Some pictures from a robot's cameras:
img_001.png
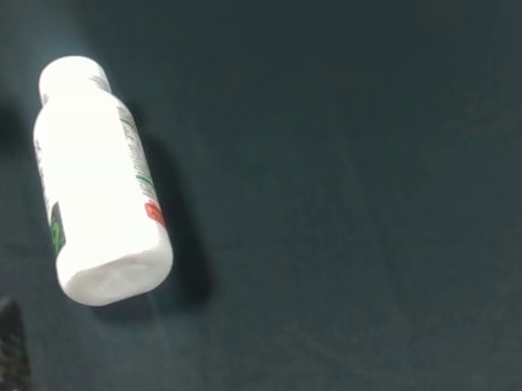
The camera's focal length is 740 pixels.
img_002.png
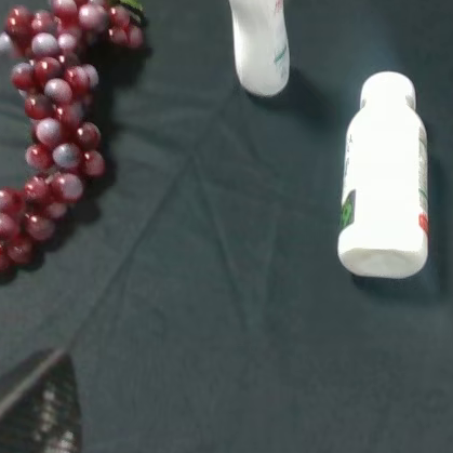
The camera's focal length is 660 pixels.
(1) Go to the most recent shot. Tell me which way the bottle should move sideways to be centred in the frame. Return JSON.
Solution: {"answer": "left"}
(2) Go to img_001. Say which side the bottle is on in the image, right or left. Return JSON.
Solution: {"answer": "left"}
